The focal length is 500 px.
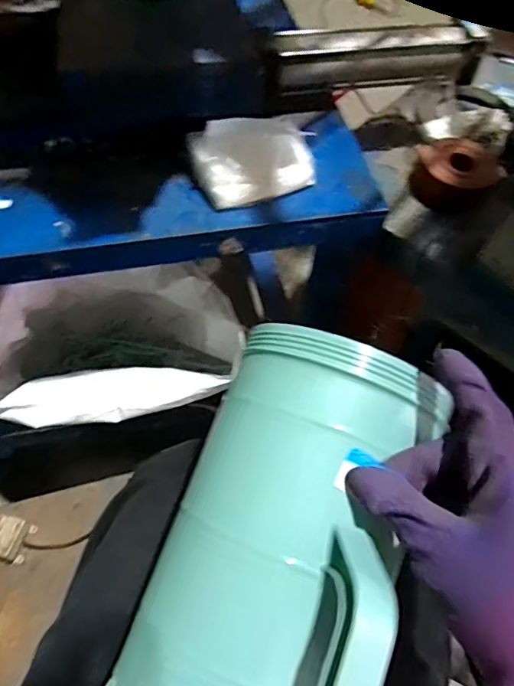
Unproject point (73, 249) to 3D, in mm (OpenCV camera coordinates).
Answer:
(-186, -95, 505)

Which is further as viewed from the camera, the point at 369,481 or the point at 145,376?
the point at 145,376

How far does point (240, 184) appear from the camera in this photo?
53.3 centimetres

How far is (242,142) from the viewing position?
519mm

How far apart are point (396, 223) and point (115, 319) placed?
0.60 metres

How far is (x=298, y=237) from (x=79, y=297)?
1.767ft

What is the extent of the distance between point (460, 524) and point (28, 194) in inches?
20.33

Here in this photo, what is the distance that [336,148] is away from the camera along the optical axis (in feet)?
1.98

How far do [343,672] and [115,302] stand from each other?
0.85 metres

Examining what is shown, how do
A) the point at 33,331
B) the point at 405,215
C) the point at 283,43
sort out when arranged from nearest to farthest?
the point at 283,43 → the point at 405,215 → the point at 33,331

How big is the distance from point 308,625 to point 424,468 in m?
0.11

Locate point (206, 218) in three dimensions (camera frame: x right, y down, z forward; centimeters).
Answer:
(-5.3, -13.2, 52.9)

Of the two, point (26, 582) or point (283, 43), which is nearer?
point (283, 43)

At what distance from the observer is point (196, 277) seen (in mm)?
731

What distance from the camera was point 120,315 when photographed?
100.4cm

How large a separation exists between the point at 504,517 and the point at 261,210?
1.298 ft

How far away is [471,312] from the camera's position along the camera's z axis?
613mm

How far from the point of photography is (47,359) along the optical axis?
0.97 metres

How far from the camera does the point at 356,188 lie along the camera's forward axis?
0.57m

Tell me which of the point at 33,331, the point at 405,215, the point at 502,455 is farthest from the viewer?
the point at 33,331

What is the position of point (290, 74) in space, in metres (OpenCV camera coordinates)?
(0.039, -0.312, 0.579)

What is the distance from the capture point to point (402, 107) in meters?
0.77

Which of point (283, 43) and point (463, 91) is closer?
point (283, 43)
